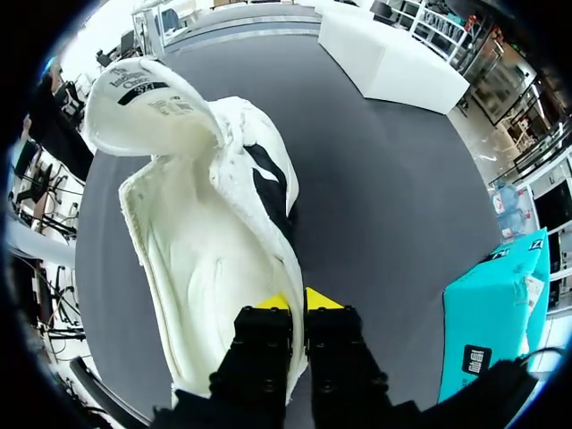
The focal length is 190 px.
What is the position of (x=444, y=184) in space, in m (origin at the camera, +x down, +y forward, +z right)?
(-0.067, 0.274, 0.276)

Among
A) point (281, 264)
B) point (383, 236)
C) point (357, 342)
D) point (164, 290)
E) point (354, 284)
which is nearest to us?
point (357, 342)

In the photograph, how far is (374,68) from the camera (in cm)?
24.8

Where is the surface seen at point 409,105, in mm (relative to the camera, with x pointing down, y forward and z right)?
(-279, 337, 270)

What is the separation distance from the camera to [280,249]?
0.092 m

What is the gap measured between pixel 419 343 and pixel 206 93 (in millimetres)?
594

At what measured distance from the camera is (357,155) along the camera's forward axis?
0.876 ft

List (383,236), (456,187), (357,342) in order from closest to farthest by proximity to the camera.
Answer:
(357,342) → (383,236) → (456,187)

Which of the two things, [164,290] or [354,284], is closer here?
[164,290]

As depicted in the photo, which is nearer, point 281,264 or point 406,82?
point 281,264

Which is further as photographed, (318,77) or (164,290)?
(318,77)

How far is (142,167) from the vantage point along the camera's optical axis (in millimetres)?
229

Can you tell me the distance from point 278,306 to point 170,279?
0.388ft

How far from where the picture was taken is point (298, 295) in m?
0.092

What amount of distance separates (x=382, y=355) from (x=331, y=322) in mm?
199

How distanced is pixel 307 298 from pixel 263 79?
0.416 m

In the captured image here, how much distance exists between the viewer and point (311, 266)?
0.213 meters

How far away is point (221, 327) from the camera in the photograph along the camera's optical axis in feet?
0.454

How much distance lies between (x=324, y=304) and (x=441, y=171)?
359 mm

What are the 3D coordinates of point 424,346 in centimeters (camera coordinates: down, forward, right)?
(19.2, 18.8, 19.1)

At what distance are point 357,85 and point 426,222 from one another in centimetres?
32.4

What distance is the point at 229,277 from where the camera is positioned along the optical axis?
0.147 meters

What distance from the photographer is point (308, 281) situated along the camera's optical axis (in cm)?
20.7
